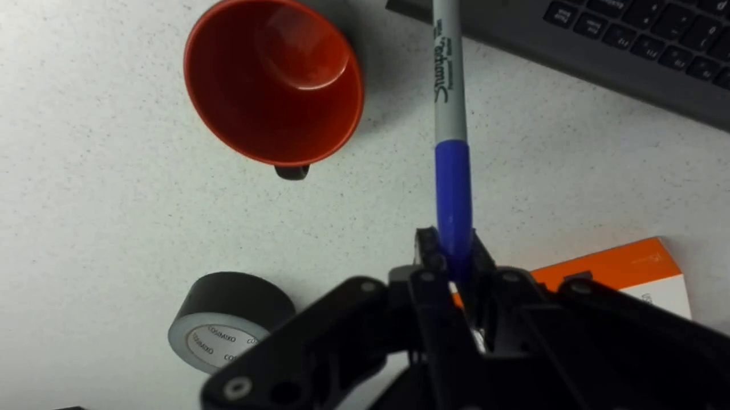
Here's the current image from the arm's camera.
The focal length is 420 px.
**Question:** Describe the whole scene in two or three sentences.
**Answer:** A black gripper holds a Sharpie above a pale speckled tabletop. On the surface are a mug with a red-orange interior, a roll of dark tape and an orange and white box. Part of a dark keyboard shows in the top right corner.

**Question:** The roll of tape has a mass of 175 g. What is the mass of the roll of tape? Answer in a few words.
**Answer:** 175 g

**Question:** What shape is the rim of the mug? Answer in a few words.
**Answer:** Round, like a circle

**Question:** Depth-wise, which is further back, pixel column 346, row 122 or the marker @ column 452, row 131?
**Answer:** I'd go with pixel column 346, row 122.

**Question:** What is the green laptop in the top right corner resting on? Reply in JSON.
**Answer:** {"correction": "The laptop or keyboard in the top right is dark grey or black, not green.", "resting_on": "a light speckled surface"}

